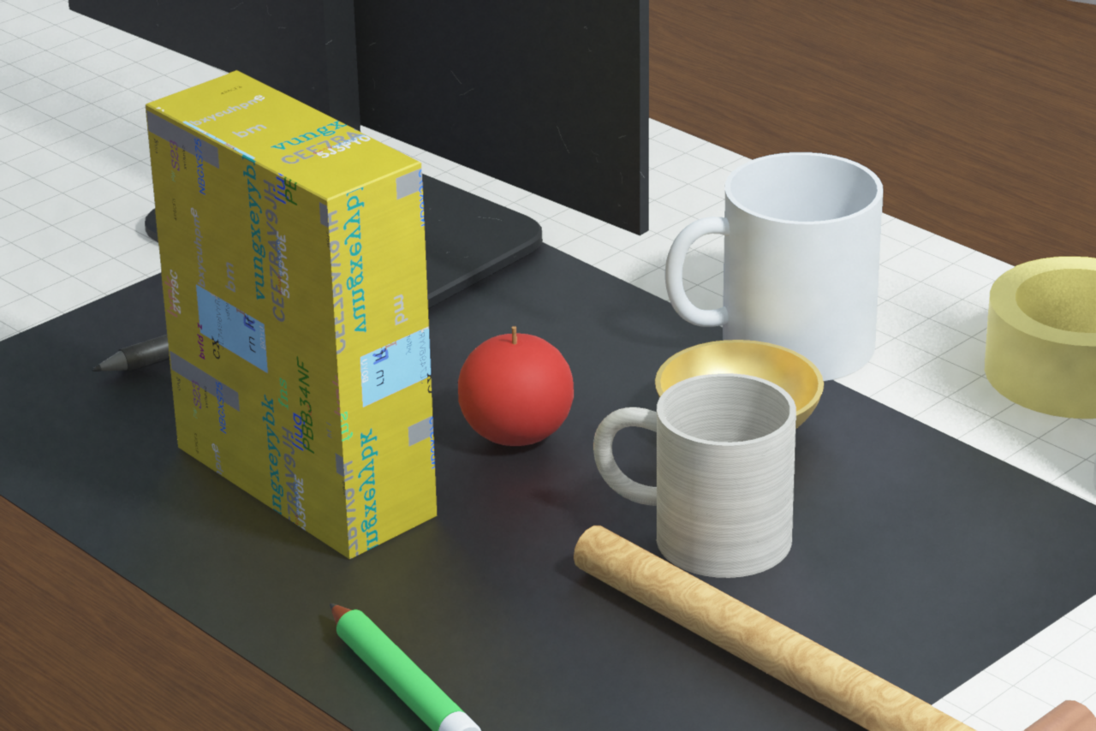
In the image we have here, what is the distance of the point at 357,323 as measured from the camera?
146.3 cm

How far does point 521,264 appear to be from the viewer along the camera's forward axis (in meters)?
1.806

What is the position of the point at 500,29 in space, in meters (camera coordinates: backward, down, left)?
(-1.660, -0.194, 0.027)

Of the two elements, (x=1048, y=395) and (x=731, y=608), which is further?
(x=1048, y=395)

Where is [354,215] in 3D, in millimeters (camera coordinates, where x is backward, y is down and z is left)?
(-1433, -75, 97)

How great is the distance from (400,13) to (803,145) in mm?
1895

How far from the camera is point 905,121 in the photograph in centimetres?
361.8

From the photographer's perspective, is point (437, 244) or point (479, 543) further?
point (437, 244)

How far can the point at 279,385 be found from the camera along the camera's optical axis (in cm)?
151.5

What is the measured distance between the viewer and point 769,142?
3.574m

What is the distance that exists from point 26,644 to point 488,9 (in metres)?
1.216

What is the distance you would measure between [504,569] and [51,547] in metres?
1.392

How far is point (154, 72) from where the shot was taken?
6.780 ft

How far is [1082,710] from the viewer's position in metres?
1.361

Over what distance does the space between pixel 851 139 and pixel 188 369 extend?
2094 millimetres

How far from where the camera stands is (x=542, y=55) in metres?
1.644

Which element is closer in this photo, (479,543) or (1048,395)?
(479,543)

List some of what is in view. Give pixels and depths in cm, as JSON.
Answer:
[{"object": "monitor", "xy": [449, 98], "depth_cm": 171.4}]
